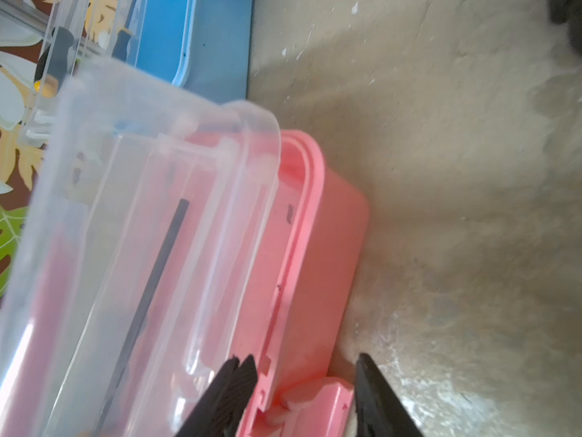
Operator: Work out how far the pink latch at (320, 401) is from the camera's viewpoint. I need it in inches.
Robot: About 6 inches.
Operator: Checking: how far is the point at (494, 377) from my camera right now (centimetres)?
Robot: About 12 centimetres.
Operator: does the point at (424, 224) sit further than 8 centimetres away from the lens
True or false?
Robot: True
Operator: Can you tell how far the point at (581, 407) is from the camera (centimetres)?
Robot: Maybe 10 centimetres.
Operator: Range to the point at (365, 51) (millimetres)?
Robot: Depth: 198 millimetres.
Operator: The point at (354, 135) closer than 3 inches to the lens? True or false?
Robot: False
